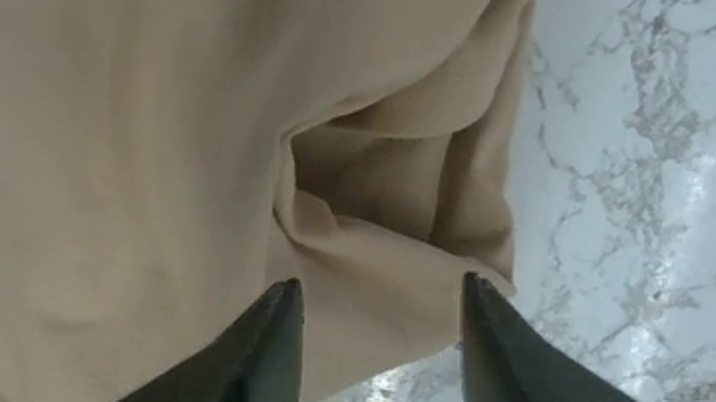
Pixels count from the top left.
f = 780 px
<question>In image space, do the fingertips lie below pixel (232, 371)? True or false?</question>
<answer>False.</answer>
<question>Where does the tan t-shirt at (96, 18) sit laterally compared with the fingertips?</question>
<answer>I need to move sideways to line up with the tan t-shirt at (96, 18), and the move is 7.0 cm left.</answer>
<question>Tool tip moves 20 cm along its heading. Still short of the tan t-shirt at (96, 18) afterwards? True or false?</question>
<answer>False</answer>
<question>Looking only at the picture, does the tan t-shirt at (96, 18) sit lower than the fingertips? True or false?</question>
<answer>False.</answer>
